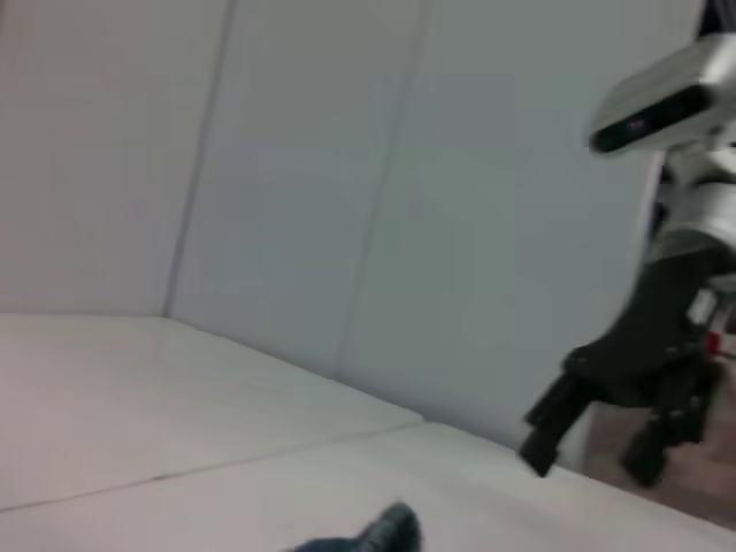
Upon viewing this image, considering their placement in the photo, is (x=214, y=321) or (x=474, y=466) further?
(x=214, y=321)

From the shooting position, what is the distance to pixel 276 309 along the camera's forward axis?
1.17 metres

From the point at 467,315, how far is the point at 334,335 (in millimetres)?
231

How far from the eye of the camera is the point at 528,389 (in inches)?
36.67

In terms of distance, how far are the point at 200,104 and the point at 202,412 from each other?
598 mm

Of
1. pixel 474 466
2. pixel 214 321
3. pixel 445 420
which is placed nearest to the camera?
pixel 474 466

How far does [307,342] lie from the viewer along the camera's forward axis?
44.63 inches

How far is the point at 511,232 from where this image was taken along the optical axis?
952 millimetres

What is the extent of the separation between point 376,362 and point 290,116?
1.391ft

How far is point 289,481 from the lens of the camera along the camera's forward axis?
64.1cm

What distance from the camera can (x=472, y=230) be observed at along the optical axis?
98.3 centimetres

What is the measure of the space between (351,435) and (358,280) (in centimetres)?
31.8

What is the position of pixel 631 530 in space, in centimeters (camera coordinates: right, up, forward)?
(26.8, -24.9, 69.9)

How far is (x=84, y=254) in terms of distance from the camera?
3.579 feet

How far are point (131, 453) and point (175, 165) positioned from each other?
2.145ft

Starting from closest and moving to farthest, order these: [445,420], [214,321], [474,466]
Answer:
1. [474,466]
2. [445,420]
3. [214,321]

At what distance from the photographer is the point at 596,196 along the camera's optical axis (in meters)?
0.89

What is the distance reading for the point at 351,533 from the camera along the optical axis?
558 mm

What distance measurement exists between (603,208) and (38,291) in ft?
2.65

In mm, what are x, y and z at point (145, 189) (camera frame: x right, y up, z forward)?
(-348, 146, 1140)

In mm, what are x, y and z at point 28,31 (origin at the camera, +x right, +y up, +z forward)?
(-442, 331, 942)

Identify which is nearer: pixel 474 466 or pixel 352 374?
pixel 474 466

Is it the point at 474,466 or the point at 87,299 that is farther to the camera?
the point at 87,299
